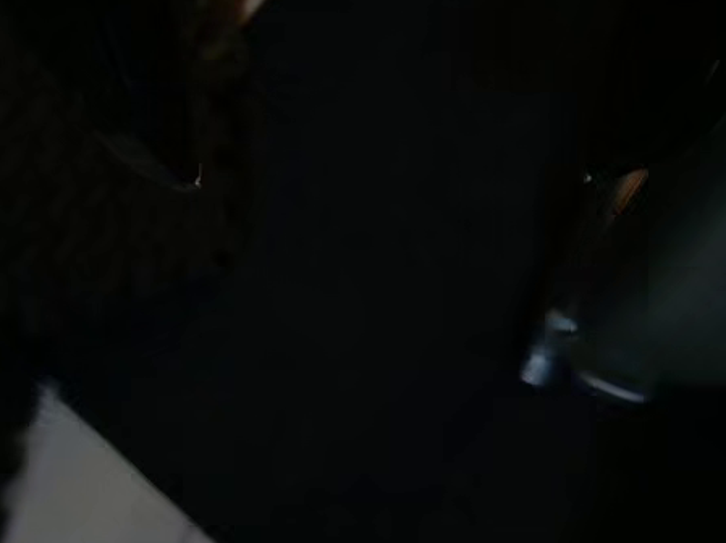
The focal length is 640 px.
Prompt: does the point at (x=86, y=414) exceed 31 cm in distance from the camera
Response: Yes

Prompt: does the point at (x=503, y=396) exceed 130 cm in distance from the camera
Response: No

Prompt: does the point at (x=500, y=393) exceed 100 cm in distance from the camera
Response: No

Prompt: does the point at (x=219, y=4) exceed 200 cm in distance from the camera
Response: No

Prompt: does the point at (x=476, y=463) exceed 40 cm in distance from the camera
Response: Yes

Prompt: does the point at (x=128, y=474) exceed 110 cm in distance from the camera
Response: No

